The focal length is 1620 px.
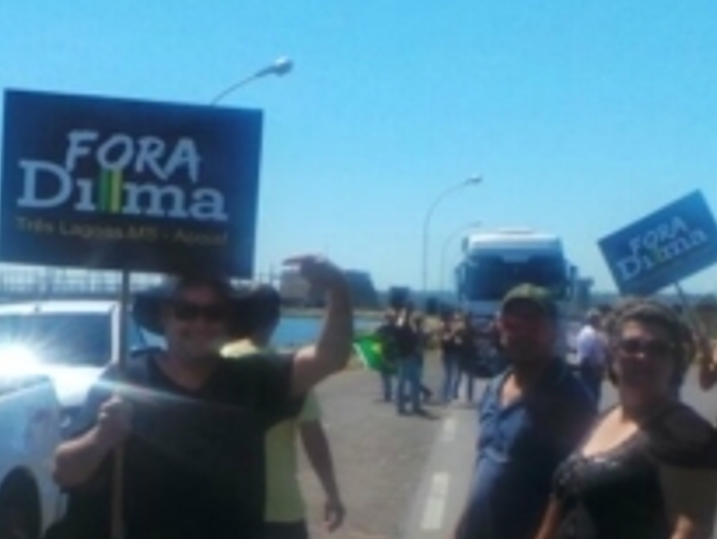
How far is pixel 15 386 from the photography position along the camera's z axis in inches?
329

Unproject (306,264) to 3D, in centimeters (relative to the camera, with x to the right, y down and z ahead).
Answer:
(-15, -1, 449)

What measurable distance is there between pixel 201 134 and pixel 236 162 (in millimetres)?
229

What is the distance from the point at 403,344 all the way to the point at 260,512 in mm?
20977

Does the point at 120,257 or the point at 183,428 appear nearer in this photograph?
the point at 183,428

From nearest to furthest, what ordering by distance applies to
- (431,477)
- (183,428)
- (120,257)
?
(183,428) < (120,257) < (431,477)

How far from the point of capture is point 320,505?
45.5 feet

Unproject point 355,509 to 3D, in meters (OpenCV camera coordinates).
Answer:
(-0.03, 2.05, 13.76)

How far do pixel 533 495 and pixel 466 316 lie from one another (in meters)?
24.7

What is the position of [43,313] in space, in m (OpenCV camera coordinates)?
(-2.94, 0.41, 15.03)

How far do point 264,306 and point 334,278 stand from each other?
38 centimetres

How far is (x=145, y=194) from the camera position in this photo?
20.1 ft

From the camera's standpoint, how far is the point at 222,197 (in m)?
6.24

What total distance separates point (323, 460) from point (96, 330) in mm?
8461

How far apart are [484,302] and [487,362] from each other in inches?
80.3

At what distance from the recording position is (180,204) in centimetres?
615

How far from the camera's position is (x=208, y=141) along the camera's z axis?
6.10 metres

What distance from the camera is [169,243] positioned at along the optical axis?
6392 millimetres

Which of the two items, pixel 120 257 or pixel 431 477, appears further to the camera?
pixel 431 477

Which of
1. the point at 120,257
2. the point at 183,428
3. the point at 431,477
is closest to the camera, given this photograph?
the point at 183,428

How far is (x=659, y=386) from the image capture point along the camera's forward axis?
422 cm

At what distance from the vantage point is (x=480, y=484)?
17.0ft
